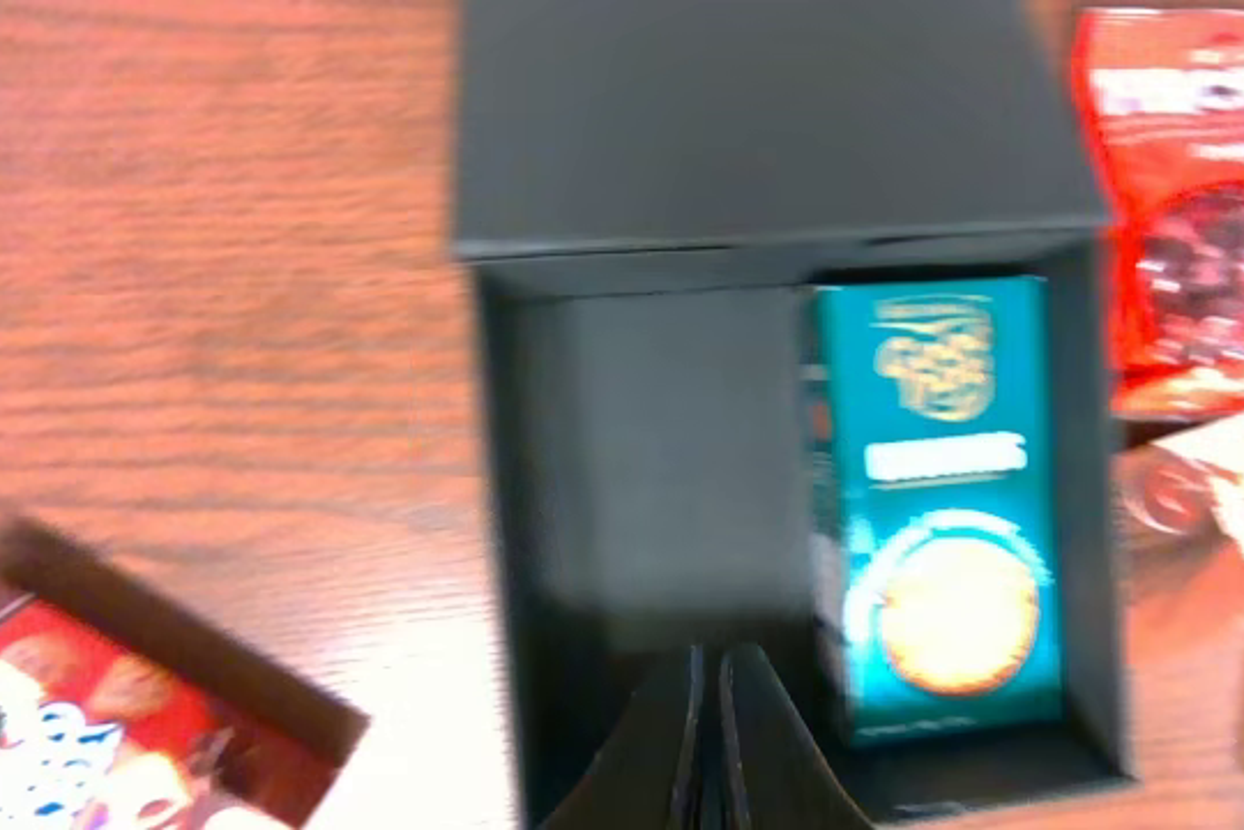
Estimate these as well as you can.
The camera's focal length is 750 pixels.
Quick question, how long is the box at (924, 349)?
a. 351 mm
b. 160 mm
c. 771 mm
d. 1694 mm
b. 160 mm
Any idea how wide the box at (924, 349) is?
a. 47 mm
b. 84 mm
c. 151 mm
b. 84 mm
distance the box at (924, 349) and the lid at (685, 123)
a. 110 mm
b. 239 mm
a. 110 mm
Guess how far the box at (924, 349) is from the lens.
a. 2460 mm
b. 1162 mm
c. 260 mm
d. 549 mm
c. 260 mm
